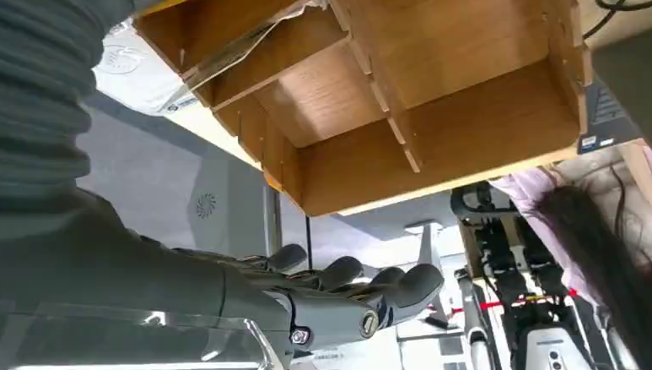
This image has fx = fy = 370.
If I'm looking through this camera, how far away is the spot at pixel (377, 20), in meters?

0.219 meters from the camera.

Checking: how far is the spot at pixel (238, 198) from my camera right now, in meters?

It's 1.264 meters away.

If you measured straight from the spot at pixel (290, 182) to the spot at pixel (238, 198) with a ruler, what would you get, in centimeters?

Approximately 102.0 centimeters.

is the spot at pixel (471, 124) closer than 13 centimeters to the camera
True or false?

False

